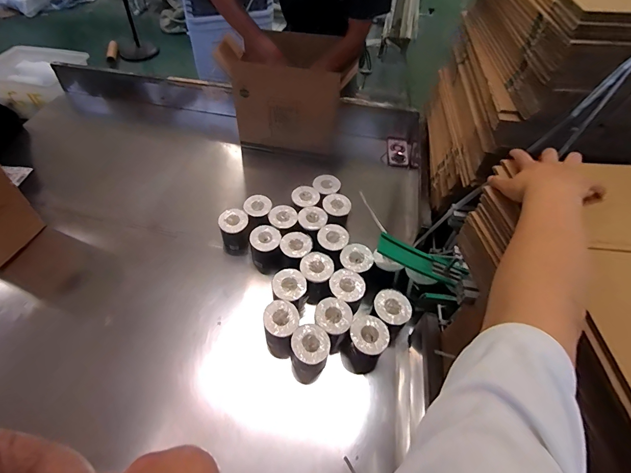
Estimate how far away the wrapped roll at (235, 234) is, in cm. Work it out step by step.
Edges: (230, 208), (241, 254)
True size ≈ 16.0 cm
Size in pixels = √((241 - 230)² + (254 - 208)²) = 47 px
Focal length ≈ 340 px
Depth = focal length × true size / size in pixels = 340 × 16.0 / 47 = 115.7 cm
